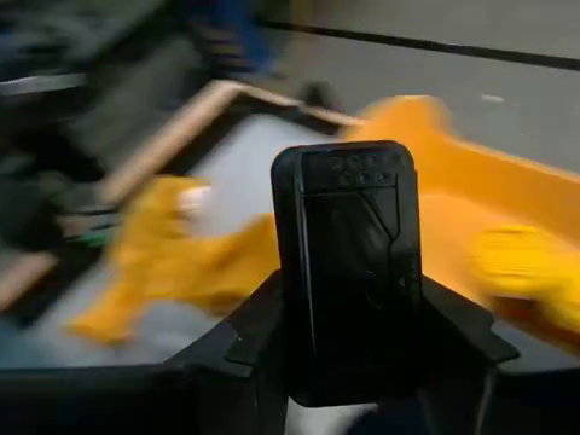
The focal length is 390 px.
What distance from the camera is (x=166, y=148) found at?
734mm

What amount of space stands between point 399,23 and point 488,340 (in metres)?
2.589

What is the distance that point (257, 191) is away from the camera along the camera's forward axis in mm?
556

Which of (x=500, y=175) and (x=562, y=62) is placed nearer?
(x=500, y=175)

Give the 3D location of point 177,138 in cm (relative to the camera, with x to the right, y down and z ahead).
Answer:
(-20.8, -14.7, 74.0)

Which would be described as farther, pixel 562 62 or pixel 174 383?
pixel 562 62

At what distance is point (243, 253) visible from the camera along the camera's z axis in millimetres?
433

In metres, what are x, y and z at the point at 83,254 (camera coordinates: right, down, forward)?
(-0.308, 0.055, 0.605)

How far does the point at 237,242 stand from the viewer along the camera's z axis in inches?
16.75

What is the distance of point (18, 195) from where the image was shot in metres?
0.515

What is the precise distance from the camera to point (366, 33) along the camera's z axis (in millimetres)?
2380

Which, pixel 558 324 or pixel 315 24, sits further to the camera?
pixel 315 24

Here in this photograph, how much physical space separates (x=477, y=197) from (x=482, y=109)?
1.471 metres

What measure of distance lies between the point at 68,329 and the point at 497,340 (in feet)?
1.731

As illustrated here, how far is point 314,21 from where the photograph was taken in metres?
2.743

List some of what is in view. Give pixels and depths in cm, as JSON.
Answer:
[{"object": "flat dark tin", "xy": [347, 261], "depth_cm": 8.3}]

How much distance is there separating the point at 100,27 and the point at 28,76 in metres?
0.757

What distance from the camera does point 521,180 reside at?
1.080 feet
